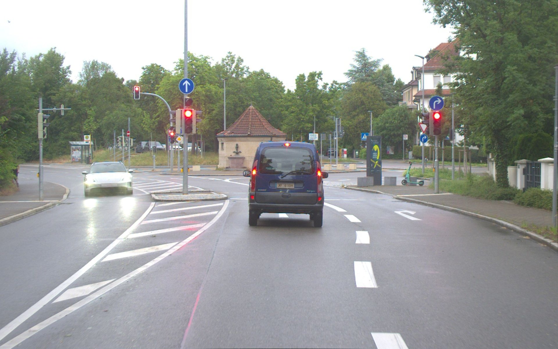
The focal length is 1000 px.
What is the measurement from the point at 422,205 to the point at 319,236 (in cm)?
1280

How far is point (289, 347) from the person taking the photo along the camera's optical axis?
8.00 metres

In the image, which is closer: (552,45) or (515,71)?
(515,71)

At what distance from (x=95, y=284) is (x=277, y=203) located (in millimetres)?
9113

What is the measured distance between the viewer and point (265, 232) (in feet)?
63.6

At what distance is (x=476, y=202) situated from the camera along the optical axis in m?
31.0

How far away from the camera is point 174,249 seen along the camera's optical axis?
16149 millimetres

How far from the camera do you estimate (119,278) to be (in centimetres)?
1249

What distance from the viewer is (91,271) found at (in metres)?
13.3

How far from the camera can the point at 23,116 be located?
145 feet

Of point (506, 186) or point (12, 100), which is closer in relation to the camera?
point (506, 186)

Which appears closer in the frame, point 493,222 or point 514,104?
point 493,222

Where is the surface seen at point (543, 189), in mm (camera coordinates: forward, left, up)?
(28822, -7710, -538)

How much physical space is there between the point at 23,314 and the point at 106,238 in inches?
353

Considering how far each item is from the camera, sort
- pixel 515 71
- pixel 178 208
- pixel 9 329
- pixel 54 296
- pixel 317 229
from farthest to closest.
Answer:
pixel 515 71 → pixel 178 208 → pixel 317 229 → pixel 54 296 → pixel 9 329

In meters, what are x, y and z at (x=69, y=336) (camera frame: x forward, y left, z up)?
(8.60, 1.79, -1.42)

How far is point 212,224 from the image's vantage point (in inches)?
861

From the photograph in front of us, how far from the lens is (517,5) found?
3090 cm

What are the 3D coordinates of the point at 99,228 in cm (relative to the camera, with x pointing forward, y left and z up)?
(2142, 383, -123)

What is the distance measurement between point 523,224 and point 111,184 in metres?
22.4

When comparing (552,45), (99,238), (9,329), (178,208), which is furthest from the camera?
(552,45)

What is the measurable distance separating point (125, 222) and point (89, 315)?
45.7ft

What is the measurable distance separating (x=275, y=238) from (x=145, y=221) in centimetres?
579
